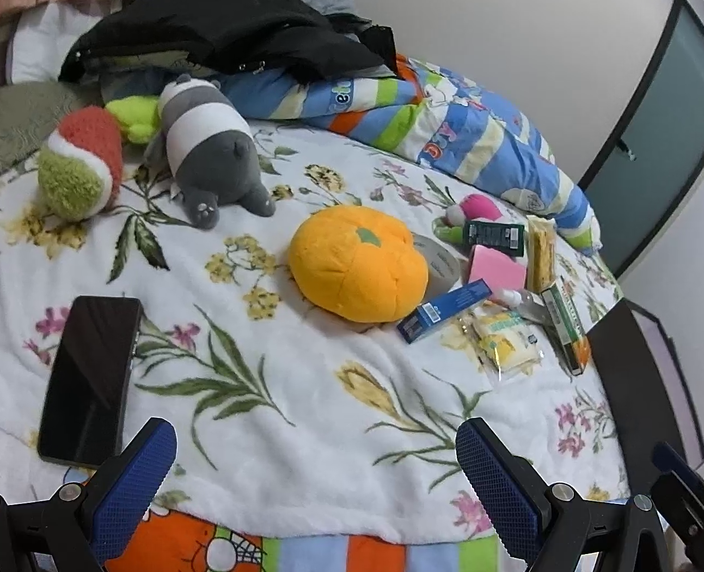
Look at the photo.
Q1. camera to the orange plush located at (358, 264) distance pls
A1. 298 millimeters.

Q2. Please compare the spot at (64, 407) and the blue carton located at (445, 310) and say which is nearer to the camera.
A2. The spot at (64, 407).

Q3. How far apart, point to point, are the black phone located at (91, 381) and the blue carton located at (445, 310)?
A3. 348 millimeters.

Q4. Which is farther out, the spot at (537, 87) or the red-and-green plush located at (80, 169)?
A4. The spot at (537, 87).

Q5. How much farther from the camera is the grey plush located at (211, 152) than the spot at (247, 360)?
A5. 84 millimeters.

Q6. the spot at (183, 479) further from lens than the bed located at (298, 474)
Return a boolean.
A6. False

